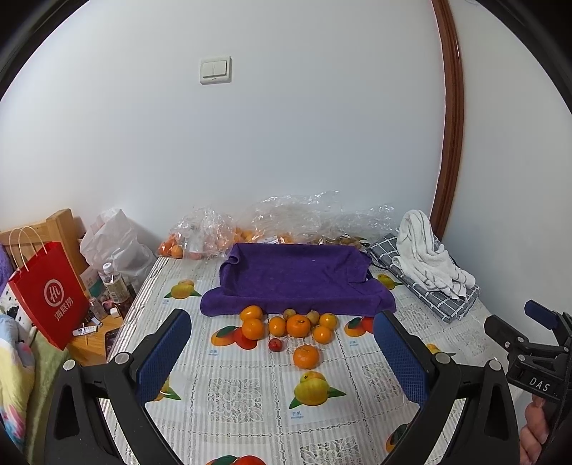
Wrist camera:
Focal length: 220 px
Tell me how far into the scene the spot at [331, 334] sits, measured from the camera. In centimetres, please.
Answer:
35.4 centimetres
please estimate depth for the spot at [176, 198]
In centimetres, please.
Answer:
62.0 centimetres
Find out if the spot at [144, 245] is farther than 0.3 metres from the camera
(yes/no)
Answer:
yes
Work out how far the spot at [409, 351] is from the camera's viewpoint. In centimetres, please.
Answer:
7.2 centimetres
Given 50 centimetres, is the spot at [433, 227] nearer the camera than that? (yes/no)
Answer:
no
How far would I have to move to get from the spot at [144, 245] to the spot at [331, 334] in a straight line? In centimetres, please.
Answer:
62.4 centimetres
